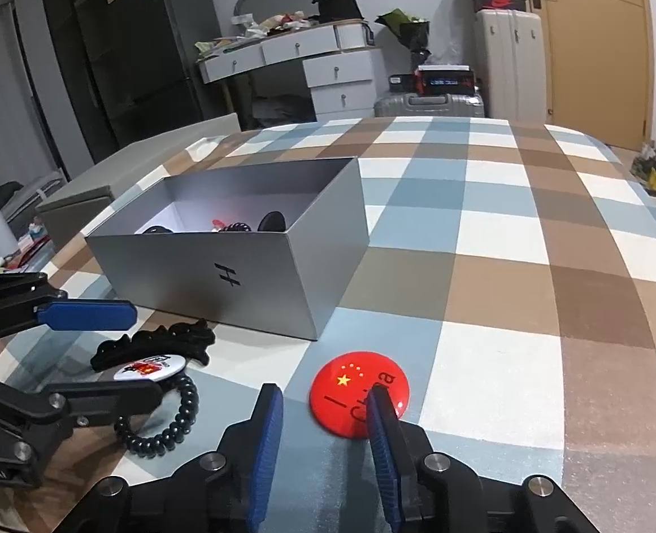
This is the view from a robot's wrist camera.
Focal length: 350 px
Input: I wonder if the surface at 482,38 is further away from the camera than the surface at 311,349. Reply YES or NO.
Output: YES.
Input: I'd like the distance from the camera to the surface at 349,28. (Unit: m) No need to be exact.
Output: 1.4
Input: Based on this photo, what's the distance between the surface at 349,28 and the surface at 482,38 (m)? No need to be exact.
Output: 0.6
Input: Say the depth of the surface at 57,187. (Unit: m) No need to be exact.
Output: 1.4
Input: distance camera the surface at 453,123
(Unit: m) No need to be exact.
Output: 0.5
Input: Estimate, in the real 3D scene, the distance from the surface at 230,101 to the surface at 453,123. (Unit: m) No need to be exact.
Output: 1.8
